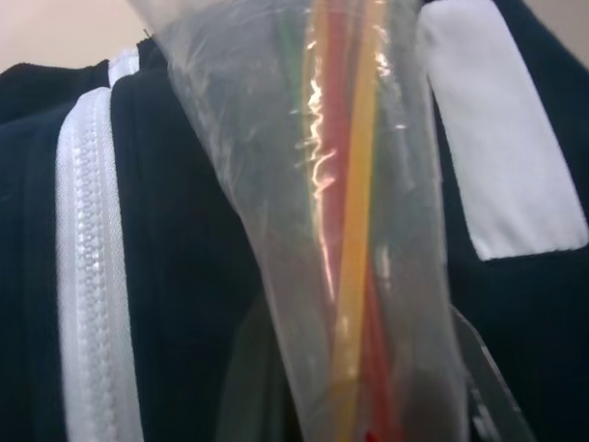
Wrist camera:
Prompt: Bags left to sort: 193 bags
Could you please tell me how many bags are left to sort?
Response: 193 bags

Prompt: What distance separates the surface at (x=92, y=148) from the camera? Answer in a sentence.
Response: The camera is 10.9 centimeters from the surface at (x=92, y=148).

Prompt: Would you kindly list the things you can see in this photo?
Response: I can see a clear plastic bag holding thin colourful strips, dark fabric, a zipper and a white patch.

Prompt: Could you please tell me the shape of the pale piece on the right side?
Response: It is roughly a long rectangle.

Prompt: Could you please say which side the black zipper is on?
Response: The zipper is white, on the left.

Prompt: Give me the range from the camera to the white zipper at (x=92, y=279). Answer in a sentence.
Response: I'd say 9.8 centimeters.

